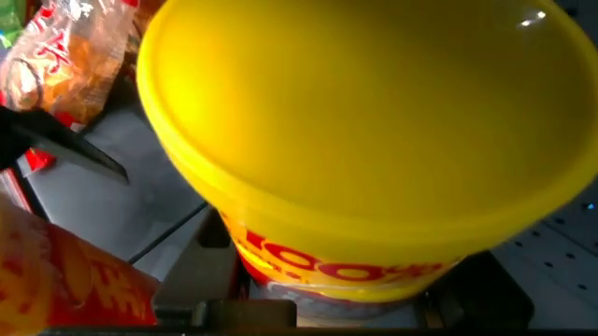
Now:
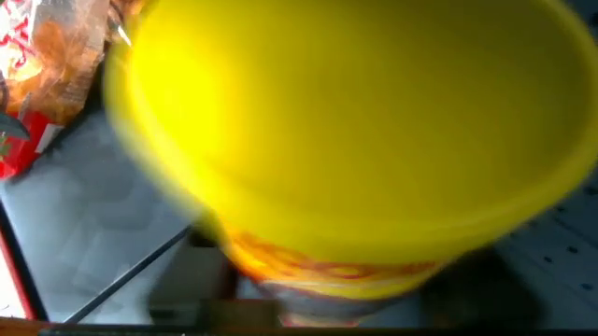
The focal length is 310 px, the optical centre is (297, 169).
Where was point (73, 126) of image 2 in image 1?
[93, 125]
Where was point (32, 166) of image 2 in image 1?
[58, 160]
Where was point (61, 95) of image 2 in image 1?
[85, 98]
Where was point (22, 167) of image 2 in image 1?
[50, 159]
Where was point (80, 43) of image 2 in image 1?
[105, 53]
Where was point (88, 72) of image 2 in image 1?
[110, 78]
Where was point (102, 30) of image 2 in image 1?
[123, 42]
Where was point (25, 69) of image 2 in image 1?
[58, 75]
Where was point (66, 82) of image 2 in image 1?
[91, 87]
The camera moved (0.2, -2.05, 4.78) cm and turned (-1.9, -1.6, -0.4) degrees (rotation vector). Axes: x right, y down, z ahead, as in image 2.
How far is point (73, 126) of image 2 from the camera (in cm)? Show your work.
In image 1: (93, 125)
Lens distortion: small
Without the rotation = (93, 125) rotated by (1.9, 1.6, 0.4) degrees = (104, 114)
Parallax in x = 104 - 73 = 31 px
Pixels from centre = 104 - 297 = -193 px
Depth = (focal length × move right - pixels from centre × move ahead) / parallax = (310 × 0.2 - (-193) × 4.78) / 31 = (62 - (-922.54)) / 31 = 984.54 / 31 = 31.8 cm
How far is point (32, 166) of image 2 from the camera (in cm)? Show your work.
In image 1: (58, 160)
Lens distortion: small
Without the rotation = (58, 160) rotated by (1.9, 1.6, 0.4) degrees = (71, 148)
Parallax in x = 71 - 32 = 39 px
Pixels from centre = 71 - 297 = -226 px
Depth = (focal length × move right - pixels from centre × move ahead) / parallax = (310 × 0.2 - (-226) × 4.78) / 39 = (62 - (-1080.28)) / 39 = 1142.28 / 39 = 29.3 cm
